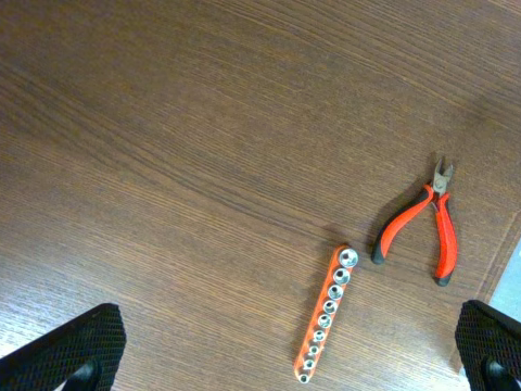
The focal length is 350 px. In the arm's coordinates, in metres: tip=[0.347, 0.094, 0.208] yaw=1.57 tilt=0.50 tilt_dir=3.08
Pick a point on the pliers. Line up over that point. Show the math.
Pliers: pixel (433, 196)
Going straight down, the gripper lands at: (282, 245)
Gap right in the picture ≈ 0.135 m
Gap up in the picture ≈ 0.045 m
Picture right, in the arm's axes = (cos(yaw), sin(yaw)) = (cos(1.57), sin(1.57)) = (0.001, 1.000)
Picture up, in the arm's axes = (-sin(yaw), cos(yaw)) = (-1.000, 0.001)
Move = gap right × picture right + gap up × picture up = 0.135 × (0.001, 1.000) + 0.045 × (-1.000, 0.001) = (-0.045, 0.135) m
Target = tip + move = (0.347, 0.094) + (-0.045, 0.135) = (0.302, 0.229) m
Length of the move = √((-0.045)² + 0.135²) = 0.142 m
Lined up before moving (within 0.02 m)? 0.142 ≥ 0.02, so no
